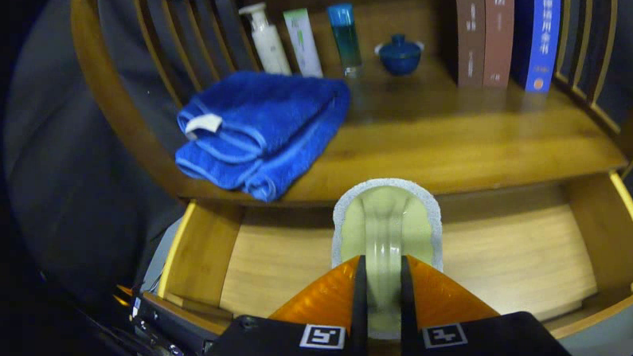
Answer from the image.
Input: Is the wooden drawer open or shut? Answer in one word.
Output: Open
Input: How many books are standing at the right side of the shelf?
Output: Three books
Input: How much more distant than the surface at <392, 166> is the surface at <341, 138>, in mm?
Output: 51 mm
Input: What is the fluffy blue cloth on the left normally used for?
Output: It is normally used for drying or wiping things.
